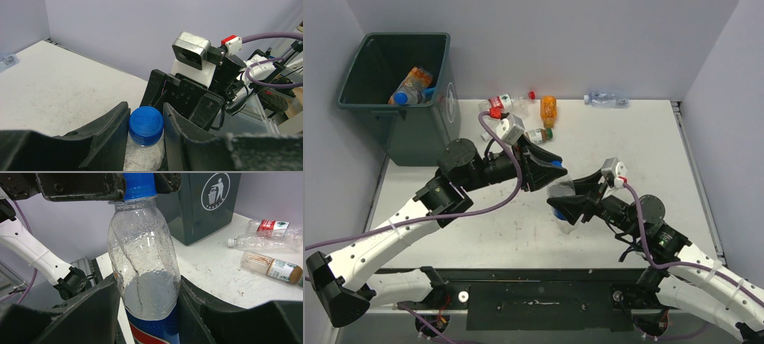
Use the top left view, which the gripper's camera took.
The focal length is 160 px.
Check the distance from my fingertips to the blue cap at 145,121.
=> 2.6 cm
